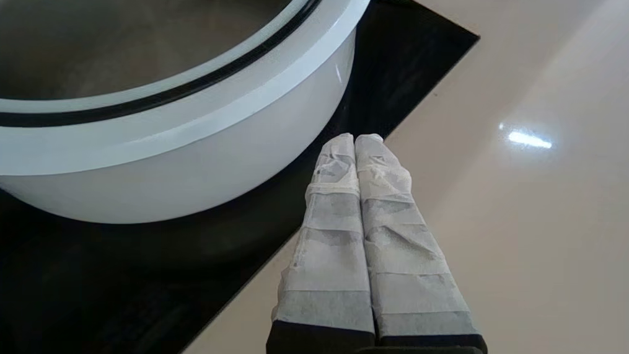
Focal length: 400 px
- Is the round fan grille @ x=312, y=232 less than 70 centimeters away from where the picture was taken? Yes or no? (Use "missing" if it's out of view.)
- missing
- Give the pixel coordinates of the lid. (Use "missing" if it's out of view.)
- x=79, y=38
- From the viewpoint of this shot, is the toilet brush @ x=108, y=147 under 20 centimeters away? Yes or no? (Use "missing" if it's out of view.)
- missing
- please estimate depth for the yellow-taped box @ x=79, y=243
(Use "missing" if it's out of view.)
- missing
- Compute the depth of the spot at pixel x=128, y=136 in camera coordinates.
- 18.2 centimeters
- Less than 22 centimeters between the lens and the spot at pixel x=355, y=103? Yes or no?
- No
